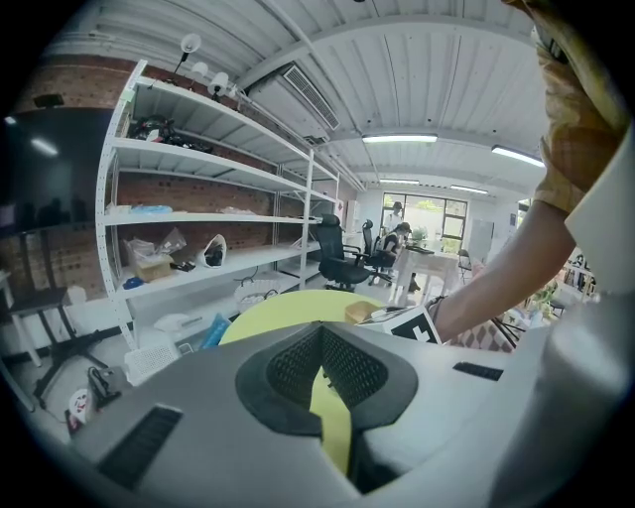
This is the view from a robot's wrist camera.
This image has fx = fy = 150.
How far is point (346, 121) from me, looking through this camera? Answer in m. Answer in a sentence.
Along the camera's viewing axis, point (346, 121) is 2.20 m out.
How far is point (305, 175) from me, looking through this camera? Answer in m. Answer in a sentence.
Along the camera's viewing axis, point (305, 175) is 2.73 m out.
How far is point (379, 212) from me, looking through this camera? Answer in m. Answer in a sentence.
Along the camera's viewing axis, point (379, 212) is 5.66 m out.
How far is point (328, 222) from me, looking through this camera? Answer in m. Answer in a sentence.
Along the camera's viewing axis, point (328, 222) is 1.97 m out.
